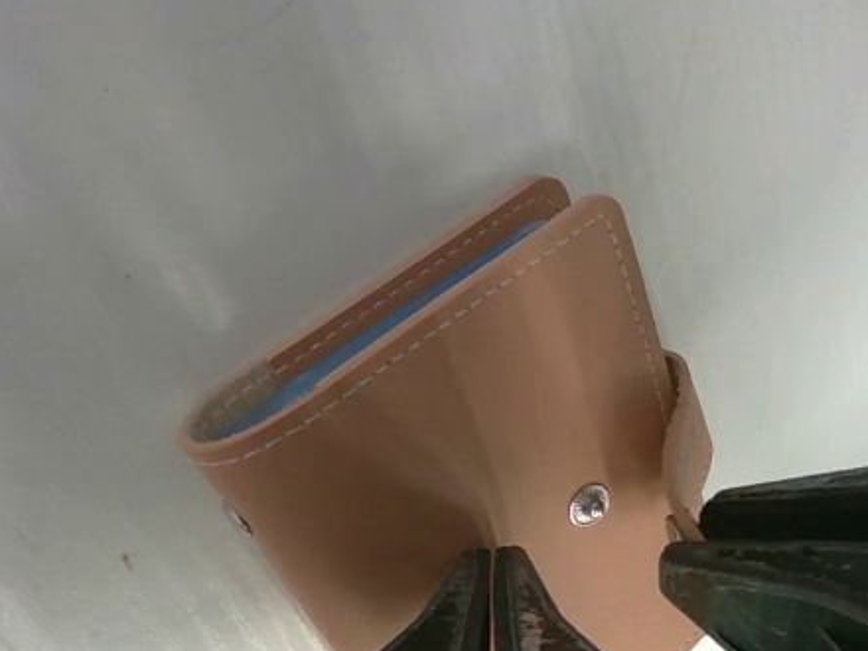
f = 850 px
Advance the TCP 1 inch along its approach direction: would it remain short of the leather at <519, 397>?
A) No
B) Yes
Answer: A
